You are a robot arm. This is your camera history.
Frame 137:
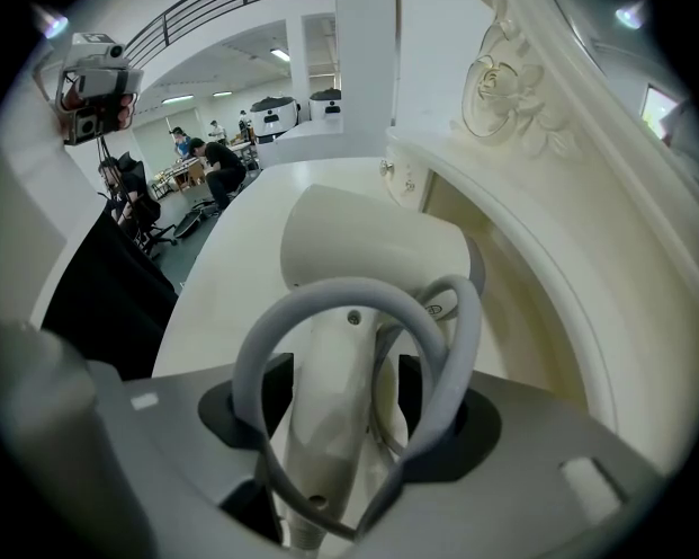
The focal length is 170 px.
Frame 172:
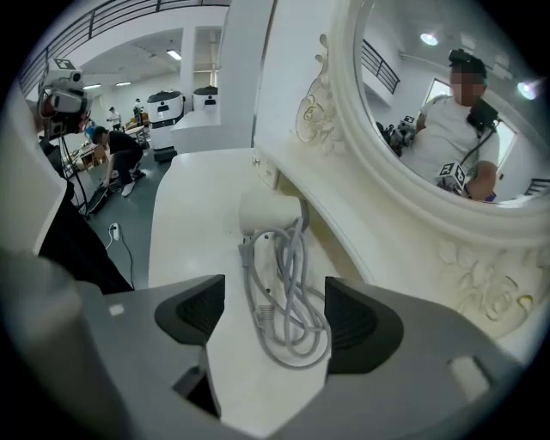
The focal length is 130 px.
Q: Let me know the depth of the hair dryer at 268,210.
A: About 20.5 cm.
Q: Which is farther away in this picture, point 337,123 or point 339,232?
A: Point 337,123.
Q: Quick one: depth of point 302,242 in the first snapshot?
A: About 7.9 cm.
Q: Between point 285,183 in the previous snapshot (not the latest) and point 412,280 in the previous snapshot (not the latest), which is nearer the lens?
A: Point 412,280 in the previous snapshot (not the latest).
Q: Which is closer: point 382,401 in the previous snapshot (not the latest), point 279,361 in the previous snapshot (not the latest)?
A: Point 279,361 in the previous snapshot (not the latest).
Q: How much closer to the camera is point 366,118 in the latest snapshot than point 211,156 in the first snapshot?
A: 114.4 cm.
